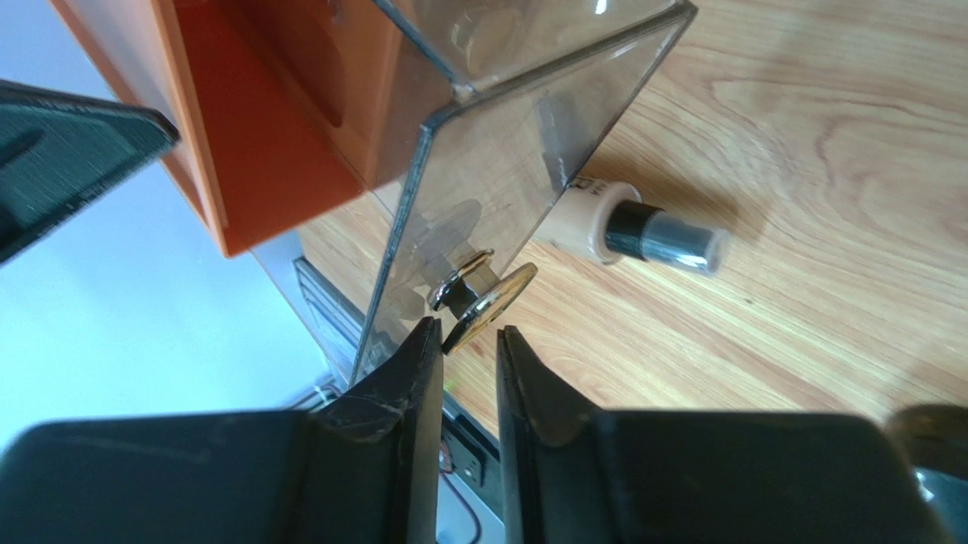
**How far away from the fingertips is the bottle? I need it in cm. Roughly is fine.**
8

